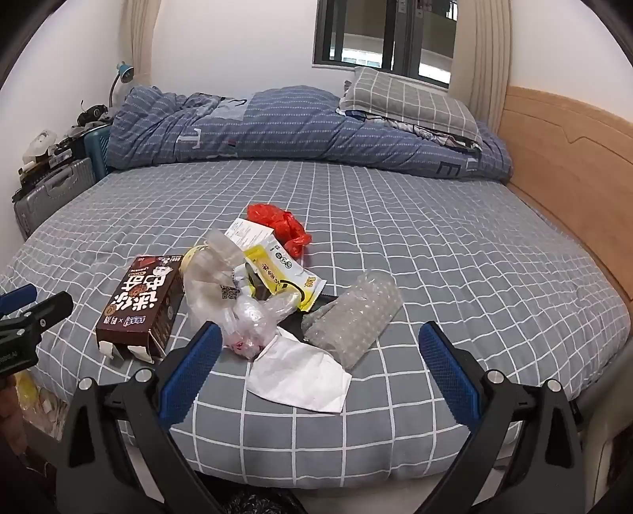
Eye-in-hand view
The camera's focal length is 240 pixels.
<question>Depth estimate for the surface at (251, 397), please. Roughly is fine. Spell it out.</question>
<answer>Twenty centimetres</answer>
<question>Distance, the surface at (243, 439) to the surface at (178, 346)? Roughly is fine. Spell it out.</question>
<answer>Thirteen centimetres</answer>
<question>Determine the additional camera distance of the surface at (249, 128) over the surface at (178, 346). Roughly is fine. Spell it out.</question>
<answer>Fifty-seven centimetres</answer>
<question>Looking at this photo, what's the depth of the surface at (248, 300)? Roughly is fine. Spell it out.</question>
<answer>Twenty-four centimetres</answer>
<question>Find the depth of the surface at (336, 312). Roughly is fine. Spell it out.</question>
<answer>Twenty-six centimetres</answer>
